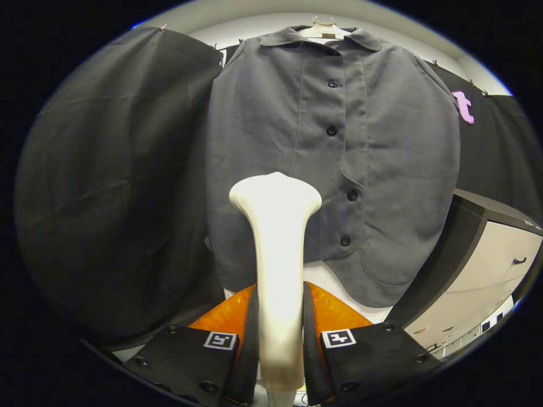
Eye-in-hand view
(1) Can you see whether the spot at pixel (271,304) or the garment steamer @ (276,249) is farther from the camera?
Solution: garment steamer @ (276,249)
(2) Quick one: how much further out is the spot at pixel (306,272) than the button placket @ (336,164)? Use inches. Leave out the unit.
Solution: 2.0
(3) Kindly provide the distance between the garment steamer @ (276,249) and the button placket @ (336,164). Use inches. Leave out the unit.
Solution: 7.0
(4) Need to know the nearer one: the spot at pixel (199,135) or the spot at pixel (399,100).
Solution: spot at pixel (399,100)
